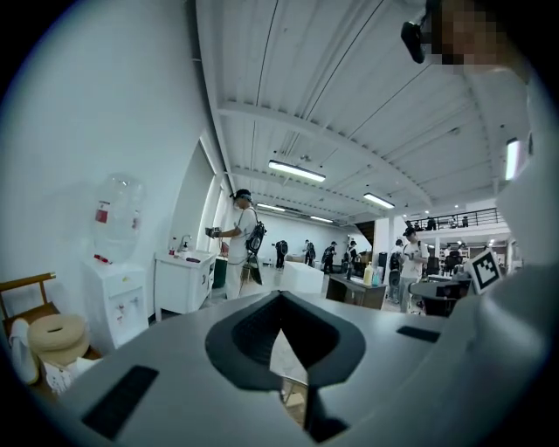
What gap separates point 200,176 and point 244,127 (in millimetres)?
1288

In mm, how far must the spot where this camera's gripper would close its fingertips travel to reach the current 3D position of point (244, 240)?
1598

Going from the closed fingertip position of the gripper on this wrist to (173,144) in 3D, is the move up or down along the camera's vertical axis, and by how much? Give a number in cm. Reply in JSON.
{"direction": "up", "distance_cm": 91.1}

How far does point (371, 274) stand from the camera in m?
1.469

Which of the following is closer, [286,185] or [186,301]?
[186,301]

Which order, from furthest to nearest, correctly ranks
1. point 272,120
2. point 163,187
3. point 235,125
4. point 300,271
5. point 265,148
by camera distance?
point 300,271, point 265,148, point 235,125, point 272,120, point 163,187

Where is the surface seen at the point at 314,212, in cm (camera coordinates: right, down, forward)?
(141.6, -46.6, 498.9)

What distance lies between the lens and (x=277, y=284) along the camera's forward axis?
11.812 feet

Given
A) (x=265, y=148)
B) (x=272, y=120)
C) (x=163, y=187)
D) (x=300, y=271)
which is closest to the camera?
(x=163, y=187)

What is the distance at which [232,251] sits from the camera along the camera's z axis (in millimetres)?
1618

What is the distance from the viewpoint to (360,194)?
3557mm

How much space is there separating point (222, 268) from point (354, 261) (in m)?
4.556

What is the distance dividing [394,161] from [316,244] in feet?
13.009

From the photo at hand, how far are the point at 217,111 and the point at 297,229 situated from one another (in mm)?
4448

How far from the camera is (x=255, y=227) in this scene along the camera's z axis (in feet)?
5.550

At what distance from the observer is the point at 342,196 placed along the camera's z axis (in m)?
3.958

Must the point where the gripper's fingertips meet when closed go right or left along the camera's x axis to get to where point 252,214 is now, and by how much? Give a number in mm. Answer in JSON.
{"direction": "left", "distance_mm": 344}

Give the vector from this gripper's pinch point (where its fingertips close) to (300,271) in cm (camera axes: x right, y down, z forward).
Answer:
(58.5, 118.2, 322.7)

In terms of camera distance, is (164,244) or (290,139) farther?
(290,139)

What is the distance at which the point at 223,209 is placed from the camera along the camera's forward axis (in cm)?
458.8

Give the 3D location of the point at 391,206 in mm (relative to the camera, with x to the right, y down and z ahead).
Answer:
(3195, -511, 3017)

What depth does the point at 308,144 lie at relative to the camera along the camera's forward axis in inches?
85.39

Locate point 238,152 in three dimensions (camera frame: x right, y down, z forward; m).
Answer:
(-0.926, -1.658, 2.718)

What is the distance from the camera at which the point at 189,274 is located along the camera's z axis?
1167mm

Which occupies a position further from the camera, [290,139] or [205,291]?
[290,139]

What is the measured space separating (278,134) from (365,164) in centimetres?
184.2

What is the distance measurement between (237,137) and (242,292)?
3.175 metres
